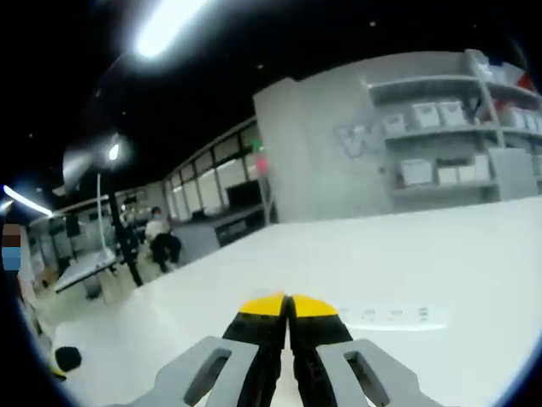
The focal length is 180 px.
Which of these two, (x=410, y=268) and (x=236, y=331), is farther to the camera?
(x=410, y=268)

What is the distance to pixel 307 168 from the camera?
2.766 m

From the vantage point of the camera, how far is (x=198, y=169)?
489.9 centimetres

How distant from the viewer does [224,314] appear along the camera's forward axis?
29.2 centimetres

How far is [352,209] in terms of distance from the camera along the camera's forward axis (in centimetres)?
259.1

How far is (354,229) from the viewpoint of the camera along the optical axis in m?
0.615

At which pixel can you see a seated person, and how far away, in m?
(160, 238), 2.627 m

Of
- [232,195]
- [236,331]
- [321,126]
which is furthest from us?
[232,195]

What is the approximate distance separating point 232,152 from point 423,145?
13.283 ft

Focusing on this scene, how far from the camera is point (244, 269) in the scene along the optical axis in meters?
0.503

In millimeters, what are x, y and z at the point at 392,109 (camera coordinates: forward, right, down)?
(1904, 1721, -1391)

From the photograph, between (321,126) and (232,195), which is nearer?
(321,126)

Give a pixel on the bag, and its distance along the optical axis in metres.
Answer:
[392,315], 0.177 metres

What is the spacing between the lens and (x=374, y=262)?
346mm

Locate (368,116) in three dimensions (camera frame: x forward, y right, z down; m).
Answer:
(2.278, 1.480, -1.380)

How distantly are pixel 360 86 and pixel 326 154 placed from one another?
1.341 meters

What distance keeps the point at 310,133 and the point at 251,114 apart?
163.9 cm

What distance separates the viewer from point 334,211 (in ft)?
8.927
